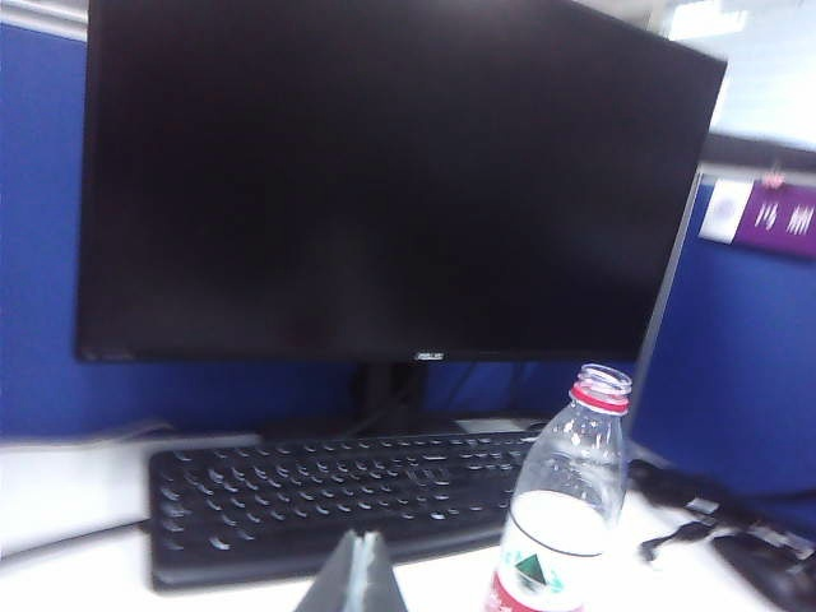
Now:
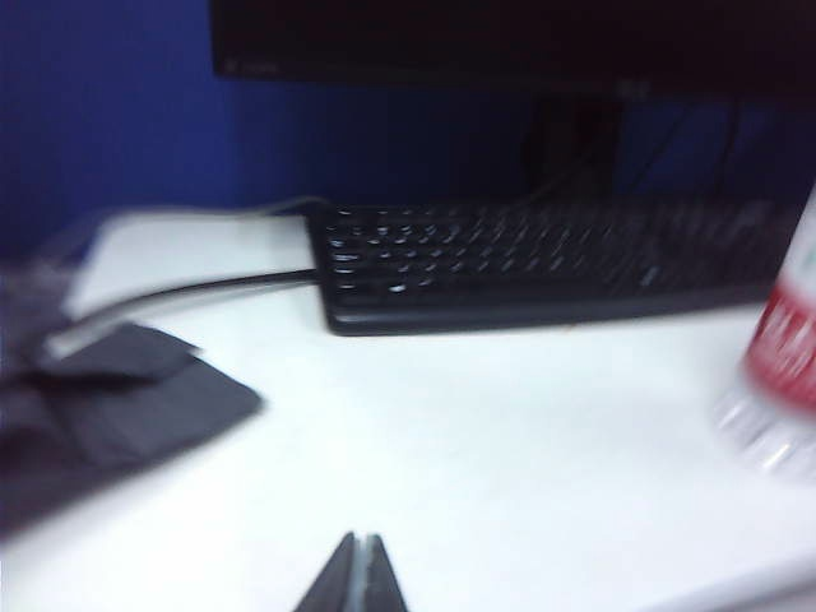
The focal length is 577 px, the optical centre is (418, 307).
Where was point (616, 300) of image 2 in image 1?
[413, 541]
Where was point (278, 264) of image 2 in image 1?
[113, 511]
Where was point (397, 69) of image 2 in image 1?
[238, 345]
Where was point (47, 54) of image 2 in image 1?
out of view
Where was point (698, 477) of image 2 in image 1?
out of view
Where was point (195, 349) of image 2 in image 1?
out of view
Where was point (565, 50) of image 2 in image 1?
[377, 328]
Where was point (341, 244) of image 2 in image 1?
[176, 497]
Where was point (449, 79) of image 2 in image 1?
[283, 349]
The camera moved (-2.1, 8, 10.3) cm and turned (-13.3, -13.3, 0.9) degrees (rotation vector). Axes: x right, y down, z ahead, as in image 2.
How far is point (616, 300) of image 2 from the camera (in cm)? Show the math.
Match in image 1: (413, 541)
Lens distortion: small
With the camera's turn undone = (413, 541) rotated by (13.3, 13.3, -0.9) degrees = (548, 398)
Parallax in y = 398 - 300 = 98 px
Pixels from centre = 398 - 307 = 91 px
Depth = (focal length · move down - pixels from centre · move ahead) / parallax = (577 · 8 - 91 · 10.3) / 98 = (4616 - 937.3) / 98 = 3678.7 / 98 = 37.5 cm
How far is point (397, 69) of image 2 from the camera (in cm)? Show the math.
Match in image 1: (238, 345)
Lens distortion: small
With the camera's turn undone = (238, 345) rotated by (13.3, 13.3, -0.9) degrees = (376, 213)
Parallax in y = 213 - 69 = 144 px
Pixels from centre = 213 - 307 = -94 px
Depth = (focal length · move down - pixels from centre · move ahead) / parallax = (577 · 8 - (-94) · 10.3) / 144 = (4616 - (-968.2)) / 144 = 5584.2 / 144 = 38.8 cm
